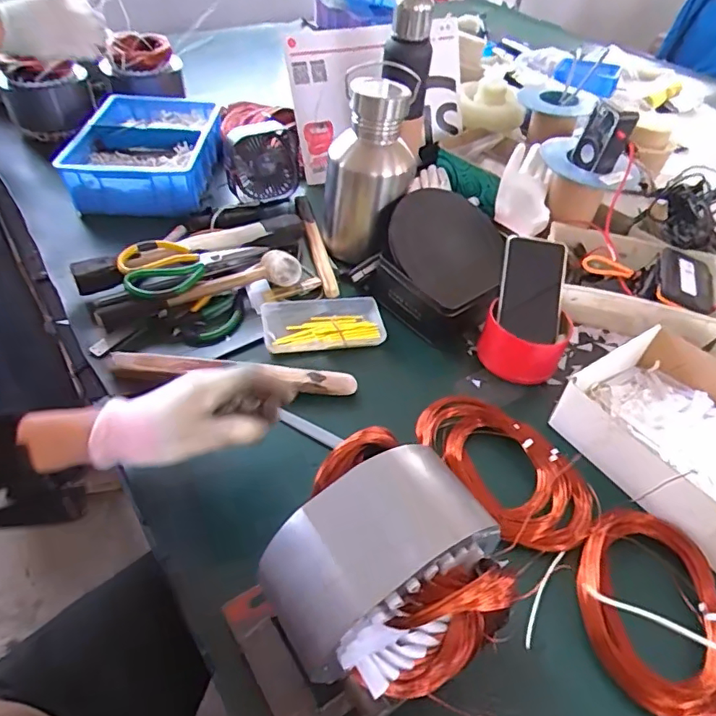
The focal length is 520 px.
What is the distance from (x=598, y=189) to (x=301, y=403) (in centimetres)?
58.2

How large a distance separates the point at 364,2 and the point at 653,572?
1.594 meters

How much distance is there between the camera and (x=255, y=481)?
0.547 metres

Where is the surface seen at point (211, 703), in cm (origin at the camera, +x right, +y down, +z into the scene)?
(-29.2, 69.0, 104.7)

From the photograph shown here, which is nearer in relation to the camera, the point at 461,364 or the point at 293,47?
the point at 461,364

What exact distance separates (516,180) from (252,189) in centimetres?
44.8

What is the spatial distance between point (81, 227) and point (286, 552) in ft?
2.508

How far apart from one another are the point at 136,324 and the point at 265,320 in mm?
166

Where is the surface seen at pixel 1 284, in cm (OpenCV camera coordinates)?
(-60.8, -12.5, 89.4)

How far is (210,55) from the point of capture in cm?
139.6

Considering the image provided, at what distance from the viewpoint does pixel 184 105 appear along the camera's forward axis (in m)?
1.022

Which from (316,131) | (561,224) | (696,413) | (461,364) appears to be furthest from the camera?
(316,131)

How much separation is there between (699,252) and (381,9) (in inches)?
46.85

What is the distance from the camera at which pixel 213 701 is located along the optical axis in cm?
104.8

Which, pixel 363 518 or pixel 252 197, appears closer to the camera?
pixel 363 518

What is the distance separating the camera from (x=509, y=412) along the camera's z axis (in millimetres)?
640

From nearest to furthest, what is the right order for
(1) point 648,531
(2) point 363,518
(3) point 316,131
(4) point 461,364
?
1. (2) point 363,518
2. (1) point 648,531
3. (4) point 461,364
4. (3) point 316,131

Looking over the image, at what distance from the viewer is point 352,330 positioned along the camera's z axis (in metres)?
0.696

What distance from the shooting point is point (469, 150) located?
3.226 ft

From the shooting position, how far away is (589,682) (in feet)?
1.415

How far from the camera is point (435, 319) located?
0.712m

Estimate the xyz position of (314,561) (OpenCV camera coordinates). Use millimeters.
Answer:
(-25, 119, 307)

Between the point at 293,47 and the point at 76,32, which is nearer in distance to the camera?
the point at 76,32
